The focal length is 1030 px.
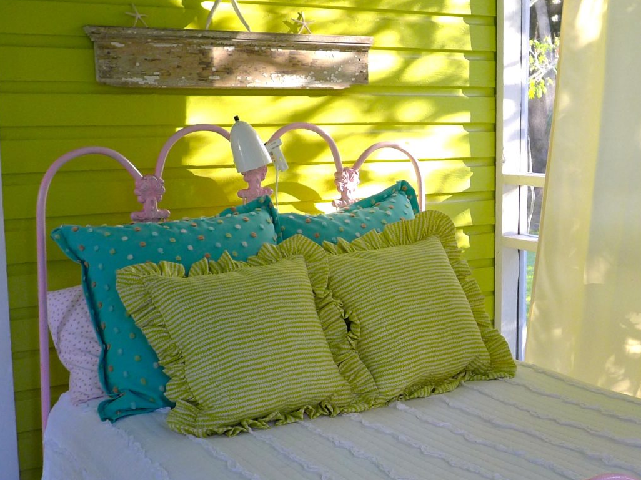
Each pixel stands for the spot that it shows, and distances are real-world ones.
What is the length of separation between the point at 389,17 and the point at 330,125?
46 centimetres

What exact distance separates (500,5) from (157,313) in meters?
2.00

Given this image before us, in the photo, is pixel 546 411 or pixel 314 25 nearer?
pixel 546 411

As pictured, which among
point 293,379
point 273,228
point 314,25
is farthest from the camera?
point 314,25

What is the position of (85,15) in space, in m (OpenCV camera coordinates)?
(-0.67, -0.65, 3.06)

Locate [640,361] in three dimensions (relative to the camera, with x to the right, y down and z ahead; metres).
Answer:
(0.99, 0.38, 3.12)

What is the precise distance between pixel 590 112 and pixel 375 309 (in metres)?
1.14

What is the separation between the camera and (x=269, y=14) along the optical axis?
3381 mm

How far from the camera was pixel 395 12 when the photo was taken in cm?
367

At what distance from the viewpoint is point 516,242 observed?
3.86m

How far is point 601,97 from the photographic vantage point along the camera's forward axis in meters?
3.25

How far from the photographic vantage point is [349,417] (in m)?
2.51

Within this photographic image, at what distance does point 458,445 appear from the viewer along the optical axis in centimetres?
227

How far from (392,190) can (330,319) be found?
74cm

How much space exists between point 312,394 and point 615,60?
4.91 feet

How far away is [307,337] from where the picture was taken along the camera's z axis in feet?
8.28

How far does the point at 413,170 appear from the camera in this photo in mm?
3723

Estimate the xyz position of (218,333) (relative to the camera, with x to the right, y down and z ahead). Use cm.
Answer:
(-24, 22, 246)

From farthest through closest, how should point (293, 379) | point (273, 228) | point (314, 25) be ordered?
point (314, 25), point (273, 228), point (293, 379)

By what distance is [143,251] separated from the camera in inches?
108

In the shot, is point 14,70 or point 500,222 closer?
point 14,70

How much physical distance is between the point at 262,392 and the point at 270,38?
1.34 meters

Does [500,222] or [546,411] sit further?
[500,222]
